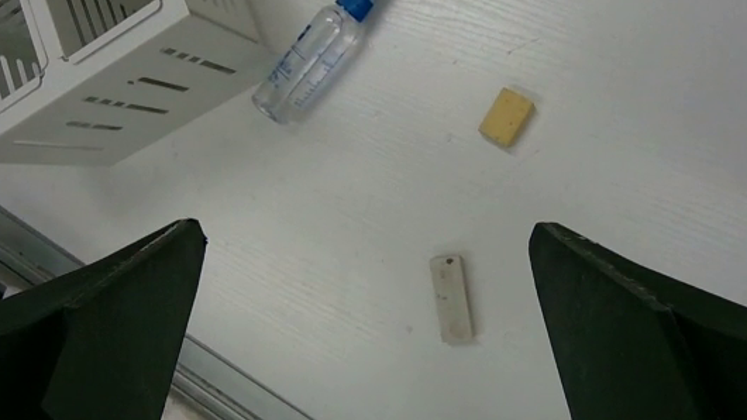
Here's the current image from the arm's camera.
> Considering the location of the white eraser located at x=447, y=271, what displacement along the camera's left/right, up/down and forward/back would the yellow eraser located at x=510, y=112 need to reach it? Measure in m.
Left: 0.038 meters, down: 0.101 meters, forward: 0.008 meters.
> Is the 0.0092 meters finger gap too small to fit the yellow eraser located at x=510, y=112?
Yes.
